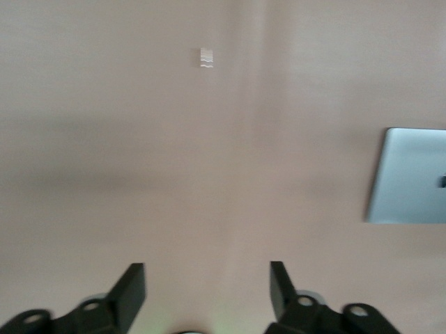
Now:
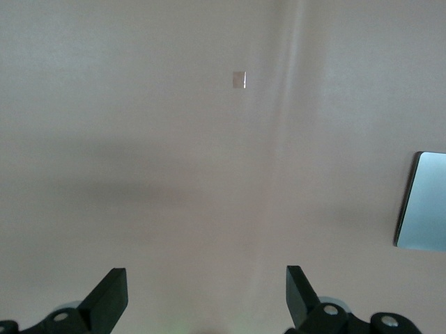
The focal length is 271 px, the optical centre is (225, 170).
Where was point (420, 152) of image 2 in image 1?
[389, 128]
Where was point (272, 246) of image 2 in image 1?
[247, 232]
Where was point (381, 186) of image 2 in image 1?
[353, 164]
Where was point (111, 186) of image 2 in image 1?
[69, 182]
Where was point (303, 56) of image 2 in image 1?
[269, 30]
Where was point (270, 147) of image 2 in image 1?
[239, 130]
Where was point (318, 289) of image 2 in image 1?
[295, 270]
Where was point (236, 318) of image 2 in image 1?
[216, 305]
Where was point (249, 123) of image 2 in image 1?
[216, 106]
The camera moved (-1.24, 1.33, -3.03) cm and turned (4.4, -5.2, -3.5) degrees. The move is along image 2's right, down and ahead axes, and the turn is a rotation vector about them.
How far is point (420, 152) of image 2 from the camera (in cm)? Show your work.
Match in image 1: (389, 128)
Lens distortion: small
Without the rotation = (389, 128) rotated by (-4.4, 5.2, 3.5) degrees = (425, 159)
Shift in y = 159 - 152 = 7 px, too small to triangulate
Depth by eye: about 53.3 cm
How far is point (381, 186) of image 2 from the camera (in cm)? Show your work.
Match in image 1: (353, 164)
Lens distortion: small
Without the rotation = (353, 164) rotated by (-4.4, 5.2, 3.5) degrees = (384, 194)
Shift in y = 194 - 186 = 8 px, too small to triangulate
Depth by eye: about 55.1 cm
